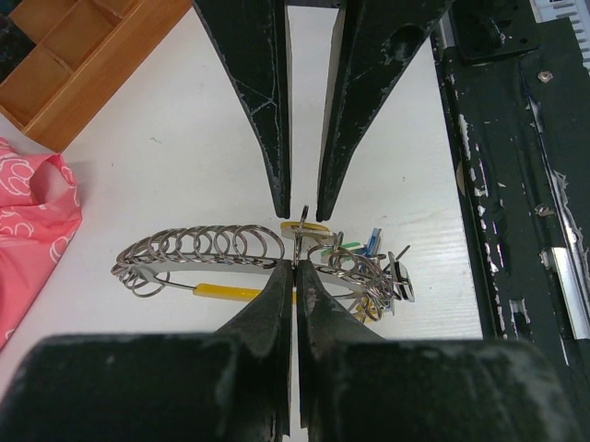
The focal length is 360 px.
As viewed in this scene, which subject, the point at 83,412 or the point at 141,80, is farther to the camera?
the point at 141,80

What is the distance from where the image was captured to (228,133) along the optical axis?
38.4 cm

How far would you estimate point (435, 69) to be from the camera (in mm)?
354

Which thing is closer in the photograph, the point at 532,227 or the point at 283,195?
the point at 283,195

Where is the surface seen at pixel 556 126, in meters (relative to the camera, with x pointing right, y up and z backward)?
(0.220, 0.081, -0.306)

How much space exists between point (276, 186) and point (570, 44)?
355 mm

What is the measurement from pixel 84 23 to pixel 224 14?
49.5cm

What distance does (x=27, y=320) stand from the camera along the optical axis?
37.1 cm

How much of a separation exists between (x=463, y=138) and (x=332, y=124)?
0.27 metres

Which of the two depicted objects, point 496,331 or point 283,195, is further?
point 496,331

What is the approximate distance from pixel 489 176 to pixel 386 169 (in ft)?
0.29

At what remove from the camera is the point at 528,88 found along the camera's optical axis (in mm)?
321

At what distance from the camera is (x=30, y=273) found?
0.37 m

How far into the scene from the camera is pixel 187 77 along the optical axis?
0.42 m

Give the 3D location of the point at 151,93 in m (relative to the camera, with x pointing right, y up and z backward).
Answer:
(-0.178, 0.152, -0.426)

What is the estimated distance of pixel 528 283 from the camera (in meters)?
0.28

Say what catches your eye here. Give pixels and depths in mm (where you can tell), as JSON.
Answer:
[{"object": "wooden compartment tray", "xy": [111, 69], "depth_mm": 418}, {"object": "keyring", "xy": [227, 293]}, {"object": "yellow-tagged key", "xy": [312, 226]}]

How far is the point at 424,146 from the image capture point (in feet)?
1.09
